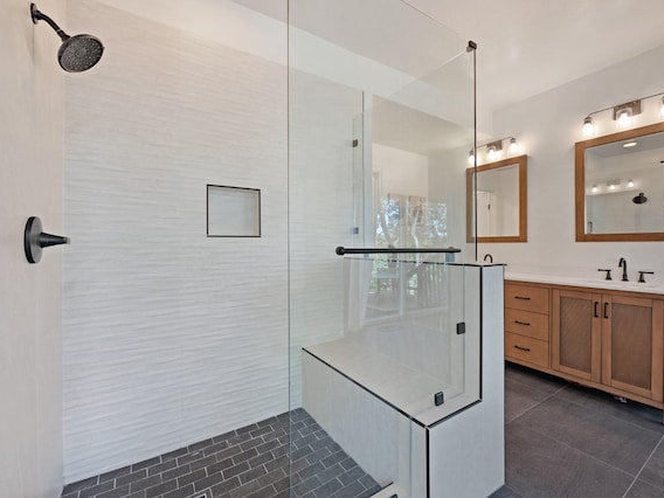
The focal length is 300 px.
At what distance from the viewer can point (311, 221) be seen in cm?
212

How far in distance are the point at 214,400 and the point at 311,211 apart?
137cm

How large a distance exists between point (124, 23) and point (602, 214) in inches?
147

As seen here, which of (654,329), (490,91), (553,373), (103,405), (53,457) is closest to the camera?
(53,457)

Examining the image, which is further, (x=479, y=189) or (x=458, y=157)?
(x=479, y=189)

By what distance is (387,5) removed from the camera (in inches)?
78.3

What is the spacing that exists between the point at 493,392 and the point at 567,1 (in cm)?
246

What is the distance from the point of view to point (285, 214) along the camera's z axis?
210cm

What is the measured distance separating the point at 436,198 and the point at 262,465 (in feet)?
7.00

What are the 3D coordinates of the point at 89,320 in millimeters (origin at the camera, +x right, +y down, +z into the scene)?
(-1243, 368, 1529)

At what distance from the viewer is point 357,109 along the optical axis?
2.24 m

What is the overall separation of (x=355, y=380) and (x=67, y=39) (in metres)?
1.87

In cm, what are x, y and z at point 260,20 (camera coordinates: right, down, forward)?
(-48, -154, 199)

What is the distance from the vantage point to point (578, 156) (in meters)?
2.72

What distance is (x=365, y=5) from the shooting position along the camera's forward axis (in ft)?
6.46

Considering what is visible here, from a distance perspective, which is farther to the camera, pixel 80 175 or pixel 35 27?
pixel 80 175

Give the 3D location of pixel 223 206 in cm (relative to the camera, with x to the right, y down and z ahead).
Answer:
(-70, -28, 192)

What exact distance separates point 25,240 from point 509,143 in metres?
3.92

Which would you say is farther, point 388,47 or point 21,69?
point 388,47

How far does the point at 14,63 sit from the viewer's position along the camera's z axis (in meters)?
0.89

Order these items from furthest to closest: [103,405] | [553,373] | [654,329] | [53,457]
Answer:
1. [553,373]
2. [654,329]
3. [103,405]
4. [53,457]

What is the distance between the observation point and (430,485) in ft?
3.80

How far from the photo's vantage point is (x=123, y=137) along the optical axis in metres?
1.59
